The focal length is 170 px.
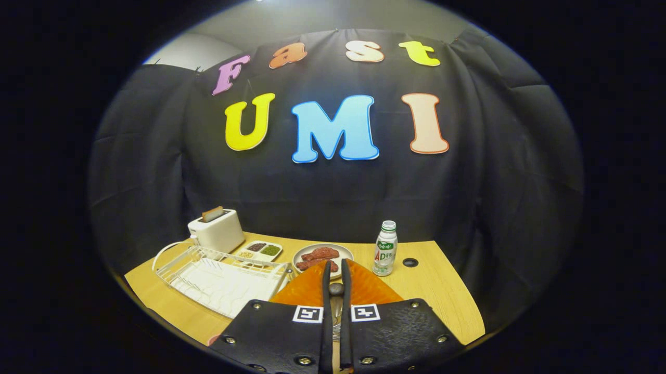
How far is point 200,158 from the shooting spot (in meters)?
0.74

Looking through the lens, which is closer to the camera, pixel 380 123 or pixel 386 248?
pixel 386 248

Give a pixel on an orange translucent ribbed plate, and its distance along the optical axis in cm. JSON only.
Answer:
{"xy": [304, 291], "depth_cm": 8.7}

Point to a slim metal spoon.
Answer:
[336, 291]

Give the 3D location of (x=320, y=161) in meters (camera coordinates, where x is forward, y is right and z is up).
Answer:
(0.666, -0.068, 0.146)

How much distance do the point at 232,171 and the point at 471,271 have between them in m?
1.32

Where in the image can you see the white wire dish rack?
(218, 278)

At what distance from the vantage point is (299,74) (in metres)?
0.59

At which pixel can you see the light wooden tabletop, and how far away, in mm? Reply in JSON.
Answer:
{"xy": [442, 291], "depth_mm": 331}

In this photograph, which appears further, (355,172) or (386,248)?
(355,172)

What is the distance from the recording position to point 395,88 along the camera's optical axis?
547 millimetres

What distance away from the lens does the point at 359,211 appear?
0.68 meters

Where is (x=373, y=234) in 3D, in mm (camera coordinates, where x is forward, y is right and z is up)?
(689, 150, -197)

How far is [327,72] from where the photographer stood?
575 mm

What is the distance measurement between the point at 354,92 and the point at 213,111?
31.72 inches

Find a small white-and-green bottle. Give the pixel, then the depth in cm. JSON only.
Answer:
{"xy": [385, 250], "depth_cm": 41.7}

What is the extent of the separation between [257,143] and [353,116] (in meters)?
0.44

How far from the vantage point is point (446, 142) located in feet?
1.81

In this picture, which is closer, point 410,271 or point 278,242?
point 410,271

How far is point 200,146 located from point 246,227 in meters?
0.63

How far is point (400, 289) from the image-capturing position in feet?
1.25

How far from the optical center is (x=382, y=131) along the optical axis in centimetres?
59.7
